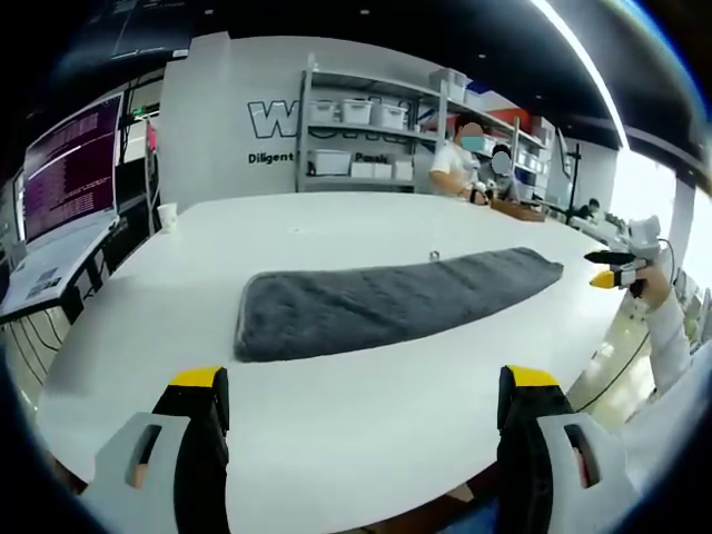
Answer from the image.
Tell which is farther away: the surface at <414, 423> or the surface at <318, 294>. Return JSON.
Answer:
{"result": "surface at <318, 294>"}
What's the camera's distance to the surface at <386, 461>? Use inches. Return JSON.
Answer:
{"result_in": 5.4}
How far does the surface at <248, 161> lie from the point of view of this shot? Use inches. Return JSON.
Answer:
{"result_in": 91.6}
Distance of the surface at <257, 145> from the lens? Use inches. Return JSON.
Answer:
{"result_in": 89.9}
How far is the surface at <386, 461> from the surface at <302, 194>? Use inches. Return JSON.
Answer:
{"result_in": 43.7}
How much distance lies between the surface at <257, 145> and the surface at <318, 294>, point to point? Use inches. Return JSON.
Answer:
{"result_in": 105.4}
